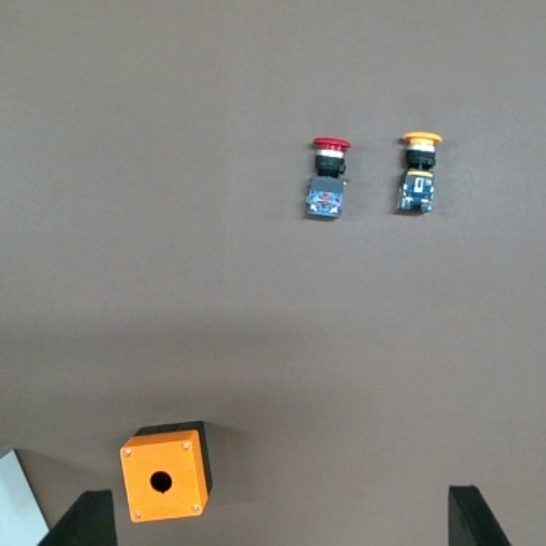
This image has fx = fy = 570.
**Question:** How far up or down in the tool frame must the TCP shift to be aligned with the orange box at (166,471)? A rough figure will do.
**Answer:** 16 centimeters down

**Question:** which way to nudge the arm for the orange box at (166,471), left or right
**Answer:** Left

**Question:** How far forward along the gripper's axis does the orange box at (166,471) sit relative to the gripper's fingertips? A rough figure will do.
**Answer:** About 38 centimeters

